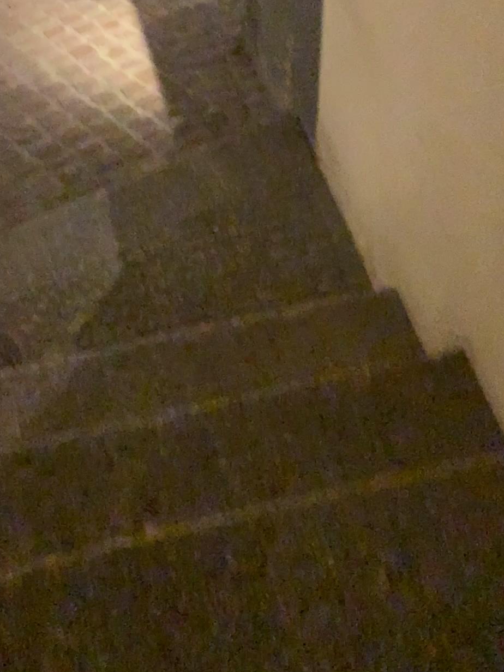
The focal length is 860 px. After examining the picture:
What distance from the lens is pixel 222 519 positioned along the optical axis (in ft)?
4.66

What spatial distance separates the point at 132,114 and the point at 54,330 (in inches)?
45.8

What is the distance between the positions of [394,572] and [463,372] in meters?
0.55

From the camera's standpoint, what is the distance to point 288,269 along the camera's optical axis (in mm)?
2351

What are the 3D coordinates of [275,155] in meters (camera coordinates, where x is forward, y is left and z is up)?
(2.72, -0.08, 0.58)

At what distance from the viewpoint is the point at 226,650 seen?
1.18 meters

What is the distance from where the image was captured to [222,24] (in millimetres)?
3528

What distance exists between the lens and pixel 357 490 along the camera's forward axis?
149 cm

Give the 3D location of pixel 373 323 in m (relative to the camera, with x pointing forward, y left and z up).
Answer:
(2.01, -0.28, 0.03)

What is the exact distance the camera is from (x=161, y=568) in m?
1.29

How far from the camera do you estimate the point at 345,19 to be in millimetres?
2087

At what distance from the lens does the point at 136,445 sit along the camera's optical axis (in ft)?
5.49

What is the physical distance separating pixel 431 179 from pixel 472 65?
354 millimetres

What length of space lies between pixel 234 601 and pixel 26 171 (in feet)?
6.52

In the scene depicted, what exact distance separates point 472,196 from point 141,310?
1.04m

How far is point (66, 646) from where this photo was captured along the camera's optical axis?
120cm

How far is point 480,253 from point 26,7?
282 cm

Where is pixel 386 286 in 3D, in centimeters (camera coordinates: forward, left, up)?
(222, -34, 13)
